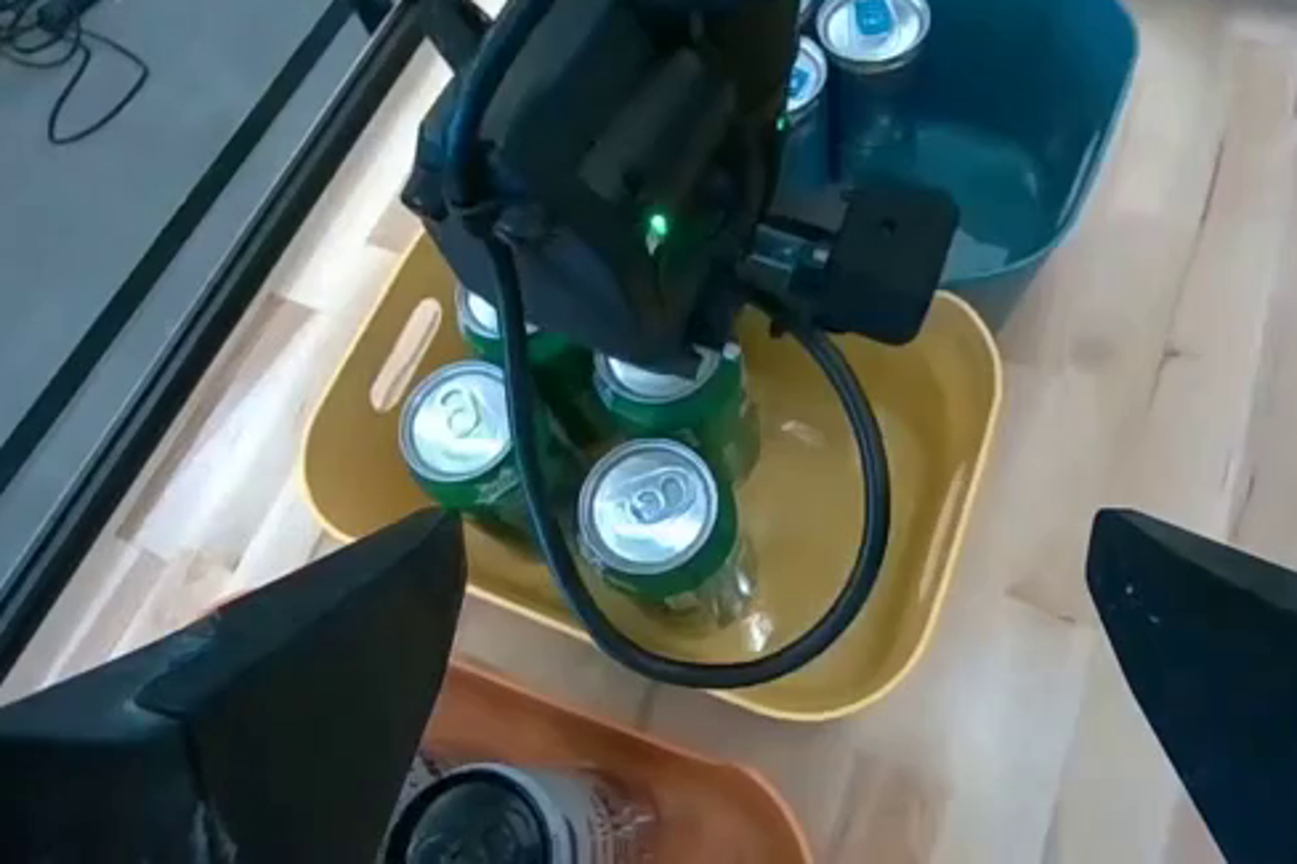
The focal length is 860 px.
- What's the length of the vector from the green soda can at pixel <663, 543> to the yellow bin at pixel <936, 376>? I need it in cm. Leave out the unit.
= 15.4
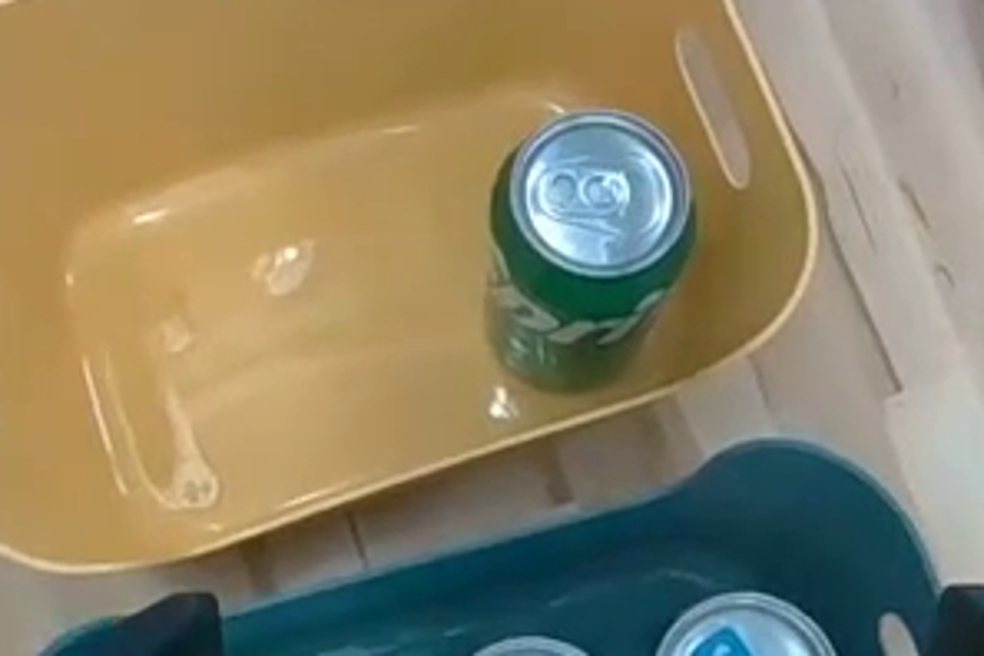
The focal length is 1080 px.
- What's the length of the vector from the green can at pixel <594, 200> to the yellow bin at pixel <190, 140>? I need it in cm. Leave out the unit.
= 18.7
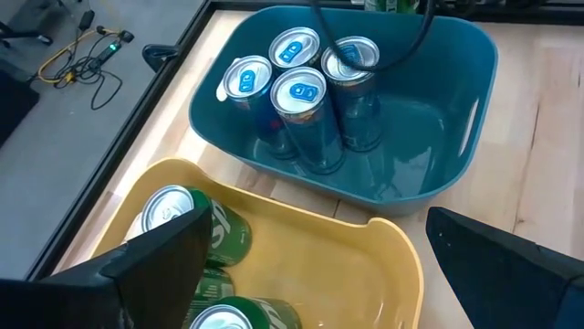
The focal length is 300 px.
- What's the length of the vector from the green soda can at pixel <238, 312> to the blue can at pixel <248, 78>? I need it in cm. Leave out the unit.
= 20.6
